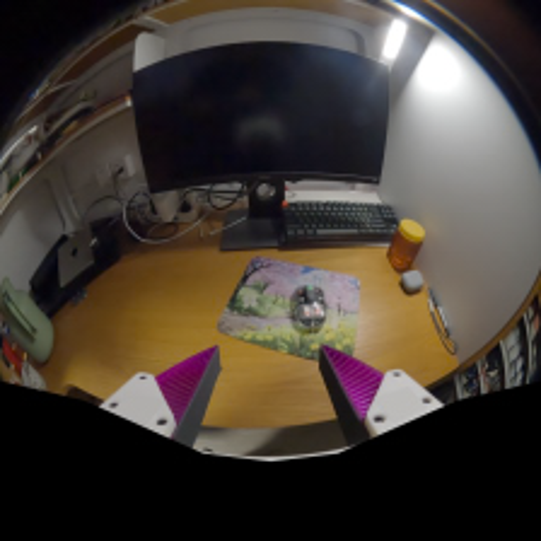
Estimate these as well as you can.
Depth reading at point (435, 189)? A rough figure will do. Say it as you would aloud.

Three hundred sixty millimetres.

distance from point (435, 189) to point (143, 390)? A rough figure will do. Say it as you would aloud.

Five hundred ninety-nine millimetres.

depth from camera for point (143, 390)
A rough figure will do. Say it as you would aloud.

Eighty-two millimetres.

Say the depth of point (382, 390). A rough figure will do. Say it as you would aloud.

Eighty-four millimetres.

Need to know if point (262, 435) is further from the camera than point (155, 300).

Yes.

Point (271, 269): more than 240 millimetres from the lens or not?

Yes.

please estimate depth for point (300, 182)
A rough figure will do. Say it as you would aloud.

Six hundred ninety-six millimetres.

